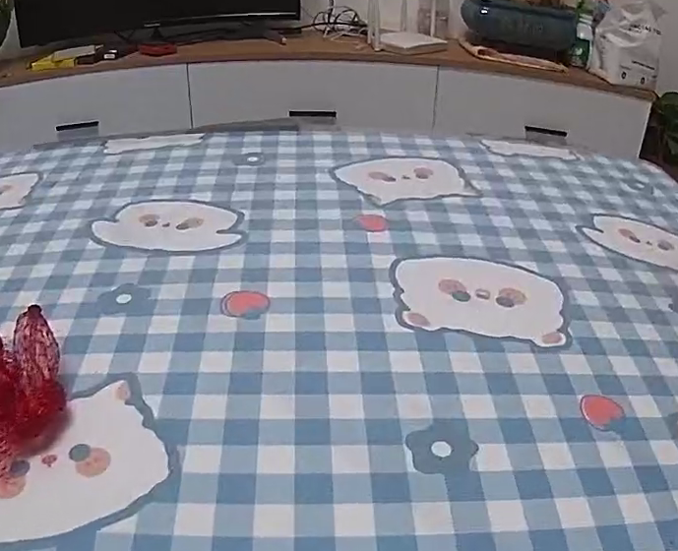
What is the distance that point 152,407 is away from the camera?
253mm

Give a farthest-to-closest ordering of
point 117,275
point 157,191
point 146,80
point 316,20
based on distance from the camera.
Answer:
point 316,20
point 146,80
point 157,191
point 117,275

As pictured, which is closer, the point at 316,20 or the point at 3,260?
the point at 3,260

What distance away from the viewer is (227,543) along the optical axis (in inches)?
7.81

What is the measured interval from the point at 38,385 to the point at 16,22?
1.502m

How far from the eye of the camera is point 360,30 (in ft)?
4.912

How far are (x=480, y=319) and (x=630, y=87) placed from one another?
136.3cm

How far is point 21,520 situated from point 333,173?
1.111 feet

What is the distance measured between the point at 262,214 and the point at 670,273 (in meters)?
0.284

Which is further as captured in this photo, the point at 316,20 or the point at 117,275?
the point at 316,20

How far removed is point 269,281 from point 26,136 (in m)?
1.330

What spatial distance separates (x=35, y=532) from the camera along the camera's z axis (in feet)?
0.637

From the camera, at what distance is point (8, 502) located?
20.4cm

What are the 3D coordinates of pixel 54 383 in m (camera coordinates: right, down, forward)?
(-0.124, 0.043, 0.242)

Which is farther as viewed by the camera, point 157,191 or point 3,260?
point 157,191

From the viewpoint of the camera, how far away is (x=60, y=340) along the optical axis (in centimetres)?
29.0

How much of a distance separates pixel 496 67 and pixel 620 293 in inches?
45.07

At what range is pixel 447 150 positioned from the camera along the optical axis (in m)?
0.522

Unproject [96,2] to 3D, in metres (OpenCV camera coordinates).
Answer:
(-0.579, -0.720, 1.342)

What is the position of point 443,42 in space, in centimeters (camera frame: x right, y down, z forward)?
(26.3, -59.3, 143.8)

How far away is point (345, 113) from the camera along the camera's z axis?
1413 mm

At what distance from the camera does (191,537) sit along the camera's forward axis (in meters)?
0.199

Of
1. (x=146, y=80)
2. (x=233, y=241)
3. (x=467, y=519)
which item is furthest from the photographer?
(x=146, y=80)
